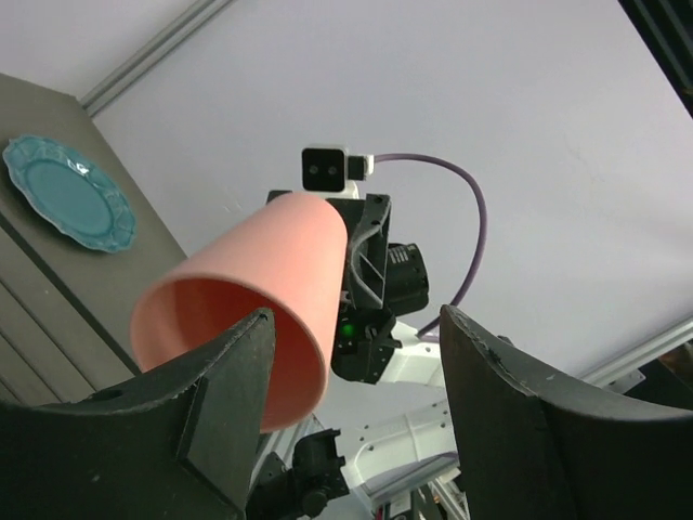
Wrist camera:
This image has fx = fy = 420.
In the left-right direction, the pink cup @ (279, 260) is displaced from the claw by 3.2 cm to the left.
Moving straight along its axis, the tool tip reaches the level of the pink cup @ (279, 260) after 3.3 cm.
